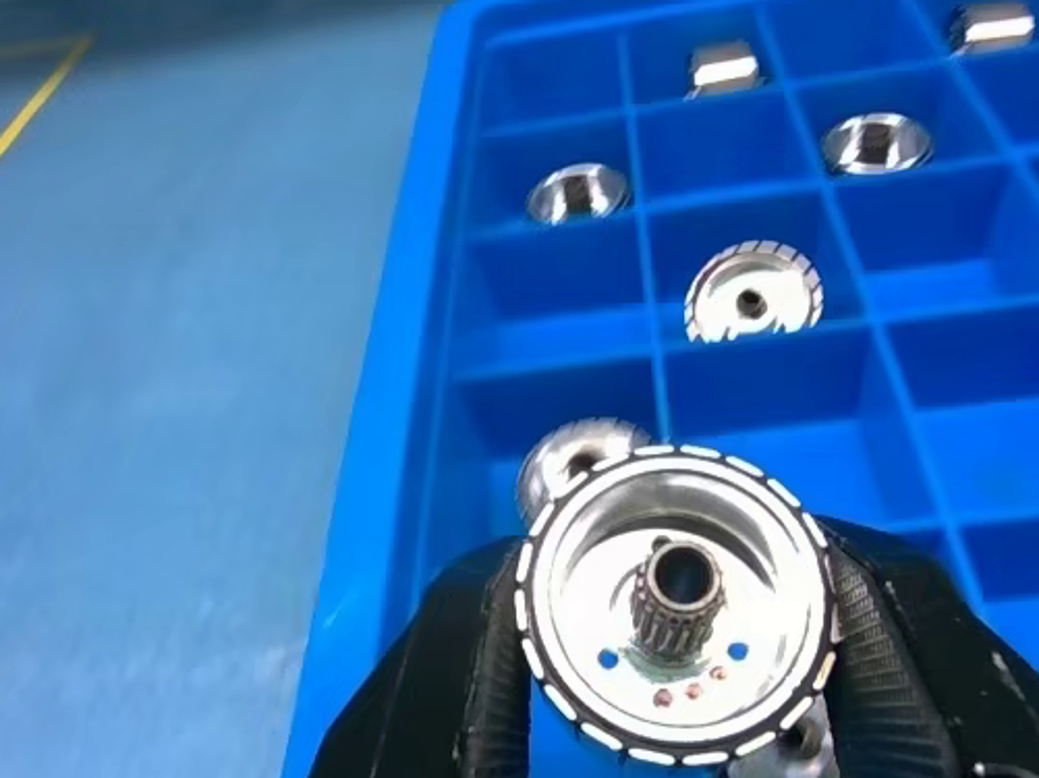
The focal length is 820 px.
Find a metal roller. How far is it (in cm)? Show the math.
Location: (677, 604)
Opposite edges: (517, 605), (832, 605)
Span in pixels = 832 - 517 = 315 px
Actual span: about 3.5 cm
Depth = focal length * actual span / span in pixels = 820 * 3.5 / 315 = 9.1 cm
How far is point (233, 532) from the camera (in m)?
0.234
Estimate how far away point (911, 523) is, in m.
0.162
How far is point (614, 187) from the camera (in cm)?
26.0
